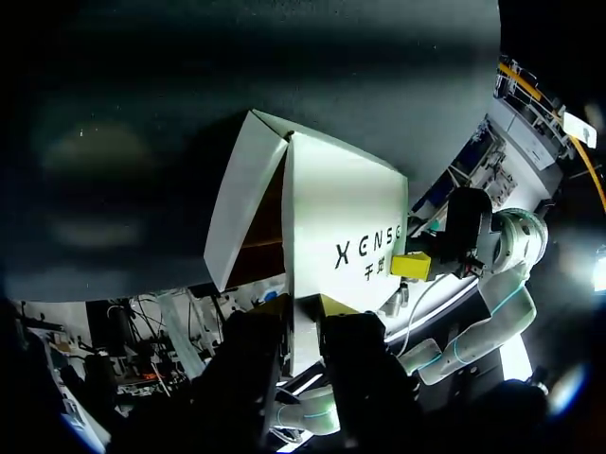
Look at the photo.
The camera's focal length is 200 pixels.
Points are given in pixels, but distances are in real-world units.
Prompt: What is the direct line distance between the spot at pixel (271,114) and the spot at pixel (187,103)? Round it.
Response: approximately 5 cm

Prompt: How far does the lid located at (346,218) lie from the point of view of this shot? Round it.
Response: approximately 12 cm

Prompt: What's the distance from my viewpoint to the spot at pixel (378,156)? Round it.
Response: approximately 22 cm

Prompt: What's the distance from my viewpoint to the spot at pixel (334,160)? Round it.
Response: approximately 10 cm

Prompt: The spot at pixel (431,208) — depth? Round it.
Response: approximately 377 cm

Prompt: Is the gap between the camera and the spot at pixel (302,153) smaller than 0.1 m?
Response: yes

